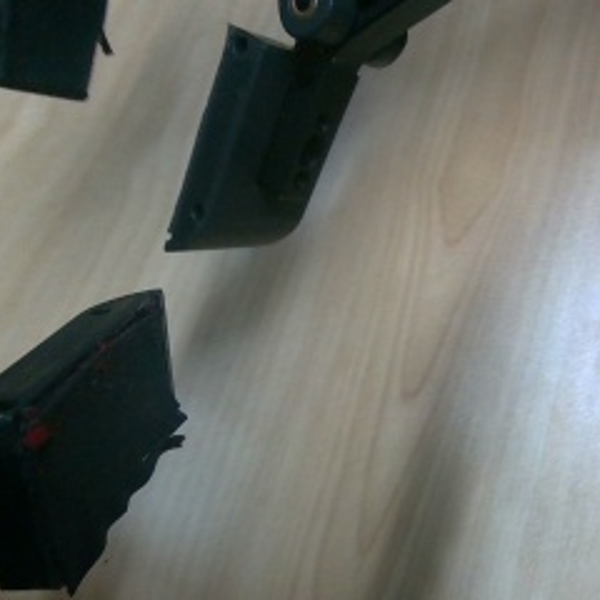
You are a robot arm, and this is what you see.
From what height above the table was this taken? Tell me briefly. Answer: The lens's height over the table is 184 millimetres.
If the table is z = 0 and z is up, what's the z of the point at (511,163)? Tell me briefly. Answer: Relative to the table, the height of the point at (511,163) is 0 millimetres.
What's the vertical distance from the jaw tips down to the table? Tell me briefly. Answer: To bring its tips level with the table, the hand must descend 74 millimetres.
